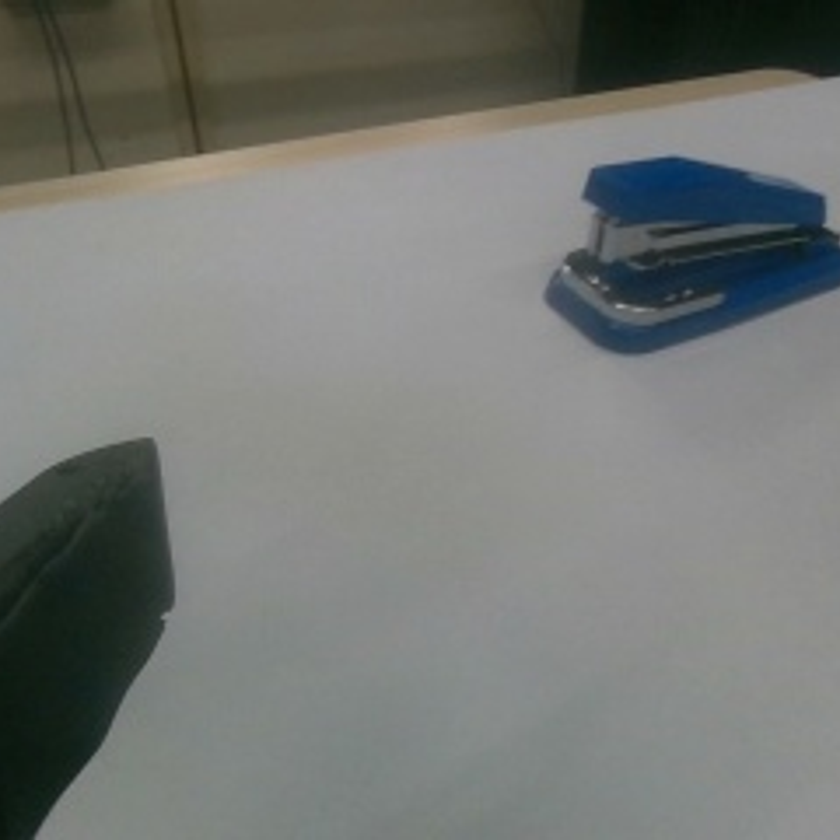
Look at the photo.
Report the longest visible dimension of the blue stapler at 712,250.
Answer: In the real world, the longest dimension of the blue stapler at 712,250 is about 11.4 centimetres.
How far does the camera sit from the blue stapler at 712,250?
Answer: The distance between the lens and the blue stapler at 712,250 is 29.5 centimetres.
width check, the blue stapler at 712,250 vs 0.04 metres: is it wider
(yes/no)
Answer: Yes.
